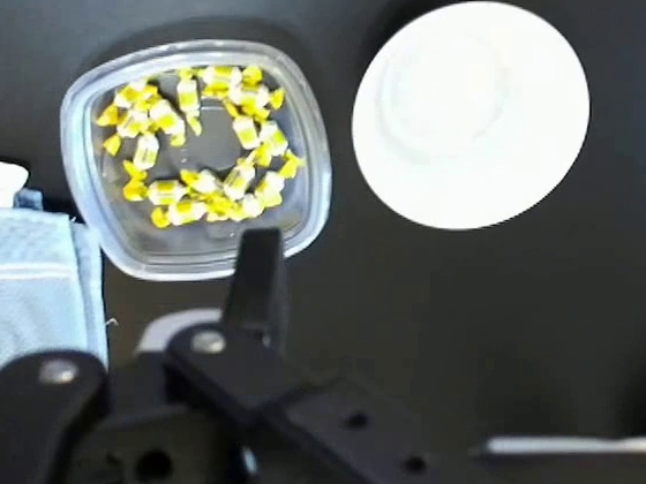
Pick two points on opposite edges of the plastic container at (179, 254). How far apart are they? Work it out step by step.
Real span ≈ 18.1 cm
Opposite edges: (71, 191), (324, 127)
Span in the image = √((324 − 71)² + (191 − 127)²) = 261 px
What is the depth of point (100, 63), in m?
0.60
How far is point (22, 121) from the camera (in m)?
0.61
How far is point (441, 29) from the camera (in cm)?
59.6
